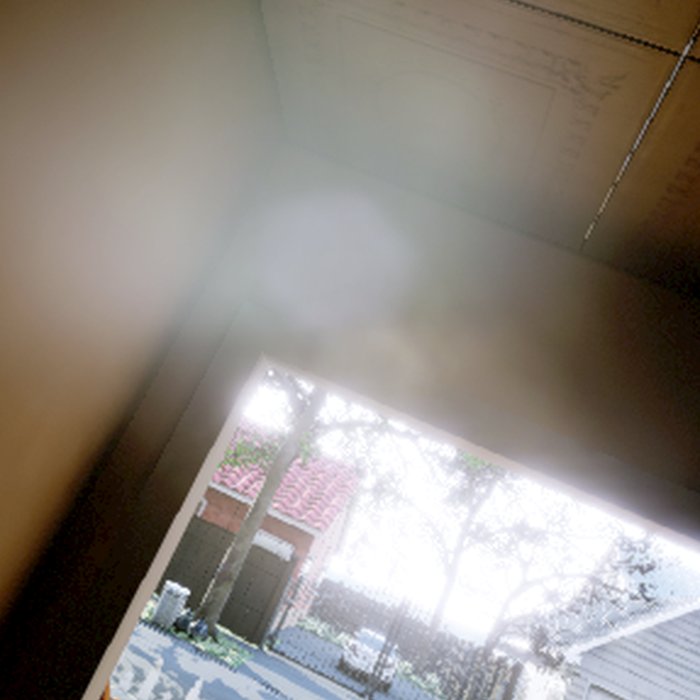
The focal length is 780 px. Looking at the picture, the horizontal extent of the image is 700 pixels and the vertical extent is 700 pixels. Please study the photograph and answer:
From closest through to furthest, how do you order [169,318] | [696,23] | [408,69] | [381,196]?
[696,23] < [408,69] < [169,318] < [381,196]

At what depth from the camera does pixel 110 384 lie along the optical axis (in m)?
2.06

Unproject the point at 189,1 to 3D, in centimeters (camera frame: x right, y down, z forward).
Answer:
(-34, -75, 166)

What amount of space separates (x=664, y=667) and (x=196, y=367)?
2446 centimetres

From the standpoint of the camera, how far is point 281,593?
22.1 metres

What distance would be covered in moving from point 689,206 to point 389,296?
0.87m

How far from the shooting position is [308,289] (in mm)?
2383

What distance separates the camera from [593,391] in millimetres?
2244

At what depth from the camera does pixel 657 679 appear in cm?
2279

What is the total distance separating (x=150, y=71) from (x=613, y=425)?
153 cm

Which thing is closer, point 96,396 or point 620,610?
point 96,396

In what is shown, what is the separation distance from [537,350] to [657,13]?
1046 mm

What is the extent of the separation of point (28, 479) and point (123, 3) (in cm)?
109

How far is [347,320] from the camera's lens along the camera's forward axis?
7.70 feet

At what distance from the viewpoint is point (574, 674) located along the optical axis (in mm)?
22937

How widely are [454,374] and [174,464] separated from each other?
0.84 m

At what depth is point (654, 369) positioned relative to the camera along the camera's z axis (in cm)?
225

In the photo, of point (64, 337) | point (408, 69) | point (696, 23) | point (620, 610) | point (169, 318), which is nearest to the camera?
point (696, 23)

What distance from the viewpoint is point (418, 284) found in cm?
237

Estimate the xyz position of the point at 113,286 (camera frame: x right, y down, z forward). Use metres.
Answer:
(-0.56, -0.15, 1.86)

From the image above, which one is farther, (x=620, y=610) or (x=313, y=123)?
(x=620, y=610)

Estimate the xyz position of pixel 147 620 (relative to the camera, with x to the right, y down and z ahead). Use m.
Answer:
(-4.68, 6.25, 18.32)

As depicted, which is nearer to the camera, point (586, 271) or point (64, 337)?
point (64, 337)
